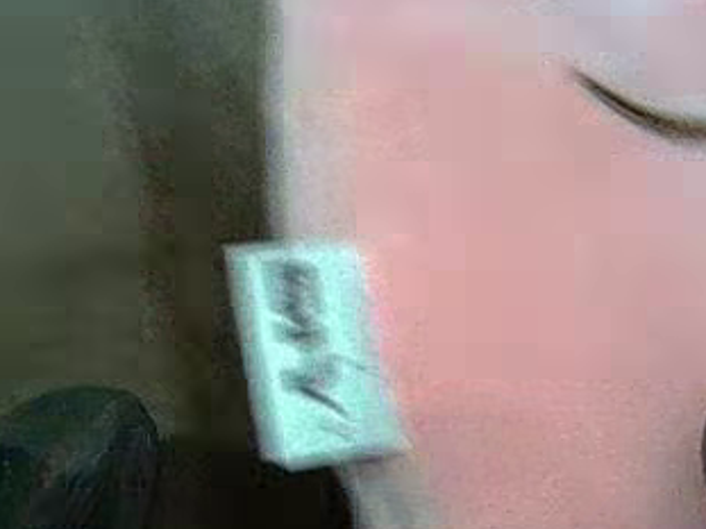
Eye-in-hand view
Measured from the camera, the spot at pixel (51,462) is 7.7 centimetres away.
From the viewpoint of this photo, the spot at pixel (623,123) is 13.4 centimetres away.
From where the picture was taken, the spot at pixel (162,300) is about 13.4 centimetres away.
In camera coordinates, the spot at pixel (334,457) has a depth of 8.8 centimetres.
The camera depth at the spot at pixel (620,28) is 14.6 centimetres.
From the camera, the spot at pixel (527,110) is more distant than the spot at pixel (362,314) by 3.2 centimetres.
As the crow flies, the spot at pixel (334,457) to the spot at pixel (527,110) is 6.6 centimetres.
The segment joining the spot at pixel (51,462) and the spot at pixel (620,28) has a length of 11.0 centimetres.
